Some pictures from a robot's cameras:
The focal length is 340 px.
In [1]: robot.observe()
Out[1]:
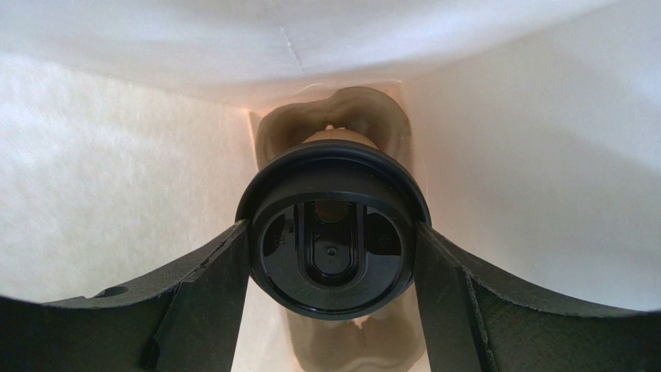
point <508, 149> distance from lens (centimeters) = 23
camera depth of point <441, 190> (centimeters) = 26
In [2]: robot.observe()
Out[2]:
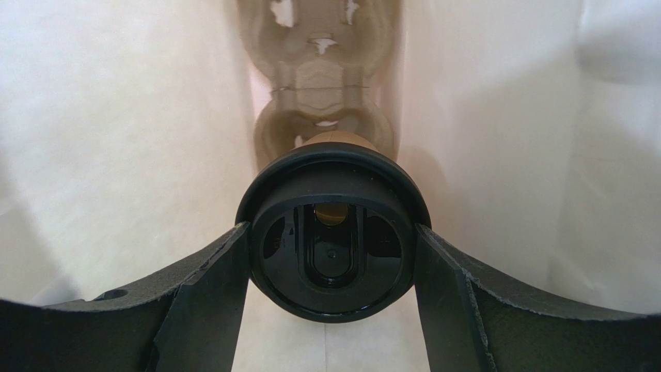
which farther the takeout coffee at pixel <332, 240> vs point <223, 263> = takeout coffee at pixel <332, 240>
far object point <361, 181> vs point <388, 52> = point <388, 52>
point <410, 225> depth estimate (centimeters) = 13
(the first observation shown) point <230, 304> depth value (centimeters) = 11
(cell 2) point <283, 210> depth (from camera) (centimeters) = 13
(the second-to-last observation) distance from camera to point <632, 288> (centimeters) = 21
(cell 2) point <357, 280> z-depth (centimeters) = 14
